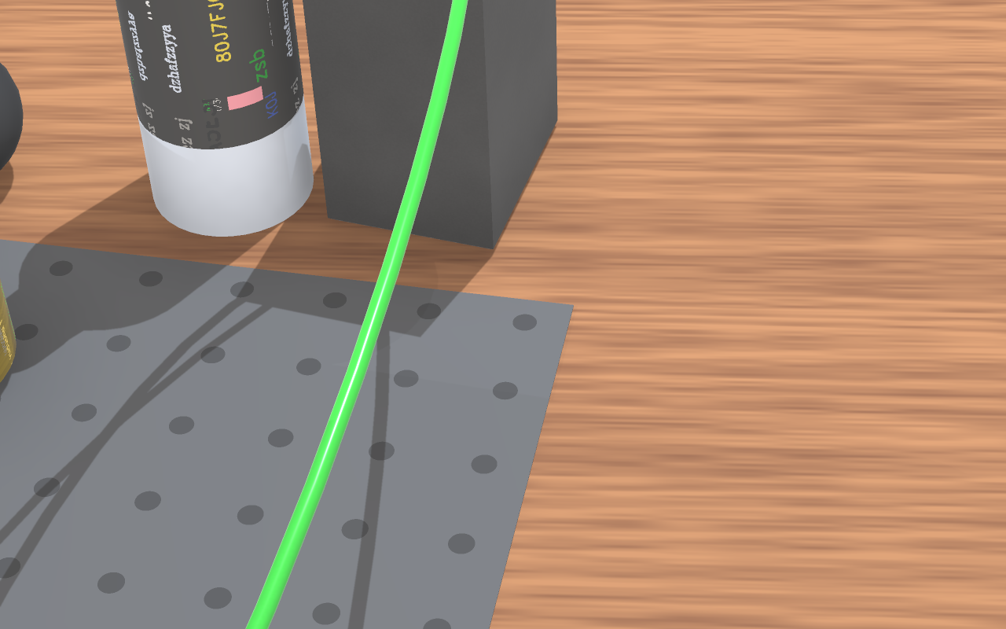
- How far from the camera would you say point column 543, row 173 is?
A) 29 inches
B) 18 inches
- A) 29 inches
- Please report the distance between the lens and point column 952, row 454.
A) 15 inches
B) 40 inches
C) 25 inches
D) 10 inches
- C) 25 inches
- Could you estimate how far point column 256, row 167 is from the camera?
A) 50 inches
B) 28 inches
- B) 28 inches
- Judging from the image, how far is point column 952, row 454 from point column 285, row 104?
A) 10 inches
B) 7 inches
- A) 10 inches
